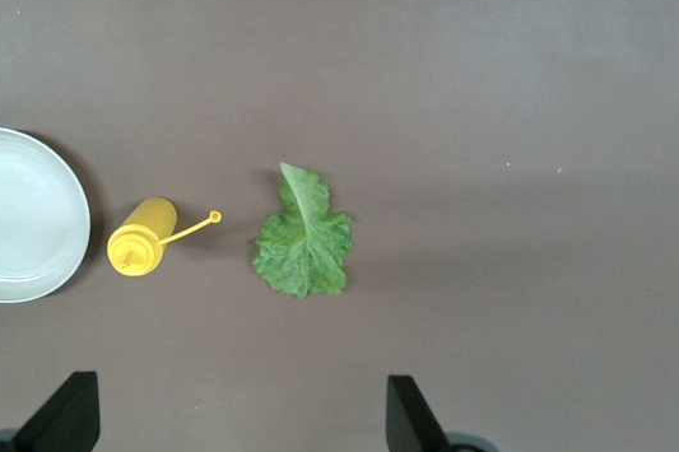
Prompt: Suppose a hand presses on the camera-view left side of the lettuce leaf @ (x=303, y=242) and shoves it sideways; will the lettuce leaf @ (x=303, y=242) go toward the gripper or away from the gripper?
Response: Away from the gripper.

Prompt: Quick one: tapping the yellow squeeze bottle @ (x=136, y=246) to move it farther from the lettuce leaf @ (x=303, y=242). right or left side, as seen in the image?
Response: Right.

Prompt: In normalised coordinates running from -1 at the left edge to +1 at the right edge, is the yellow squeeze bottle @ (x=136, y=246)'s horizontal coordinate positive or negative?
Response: Negative.

